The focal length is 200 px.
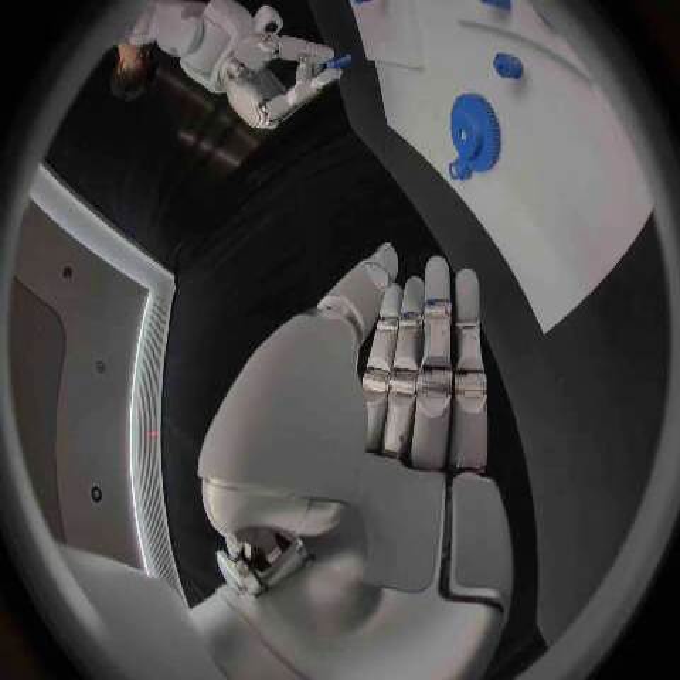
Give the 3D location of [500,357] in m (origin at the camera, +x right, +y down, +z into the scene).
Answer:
(0.245, 0.022, 0.237)

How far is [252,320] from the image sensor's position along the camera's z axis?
83.0 centimetres

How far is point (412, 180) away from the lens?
319 mm

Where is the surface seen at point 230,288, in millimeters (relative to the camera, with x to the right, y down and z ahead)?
(-625, -230, 940)

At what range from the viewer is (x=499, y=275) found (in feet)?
0.613

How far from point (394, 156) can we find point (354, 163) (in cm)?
64.2

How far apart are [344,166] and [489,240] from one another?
3.073ft

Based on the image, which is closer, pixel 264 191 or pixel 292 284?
pixel 292 284

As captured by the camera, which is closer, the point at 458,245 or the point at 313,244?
the point at 458,245

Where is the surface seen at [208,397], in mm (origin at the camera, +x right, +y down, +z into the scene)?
(-704, 240, 844)

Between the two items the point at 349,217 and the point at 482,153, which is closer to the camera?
the point at 482,153

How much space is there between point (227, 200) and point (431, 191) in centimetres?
130.9

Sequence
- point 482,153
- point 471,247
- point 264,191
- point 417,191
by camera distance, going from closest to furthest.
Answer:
point 482,153, point 471,247, point 417,191, point 264,191

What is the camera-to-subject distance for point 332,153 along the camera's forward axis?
90.7 centimetres

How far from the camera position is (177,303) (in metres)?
1.147

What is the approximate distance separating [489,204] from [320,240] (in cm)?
73.4

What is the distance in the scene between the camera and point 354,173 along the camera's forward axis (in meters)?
0.817

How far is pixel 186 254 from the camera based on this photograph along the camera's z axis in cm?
115.4

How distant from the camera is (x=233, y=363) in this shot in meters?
0.824

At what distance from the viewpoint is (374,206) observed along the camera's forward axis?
27.99 inches

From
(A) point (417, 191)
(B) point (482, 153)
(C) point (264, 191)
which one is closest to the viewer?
(B) point (482, 153)

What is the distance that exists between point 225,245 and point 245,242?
8.08 inches

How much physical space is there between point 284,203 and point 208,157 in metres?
0.539
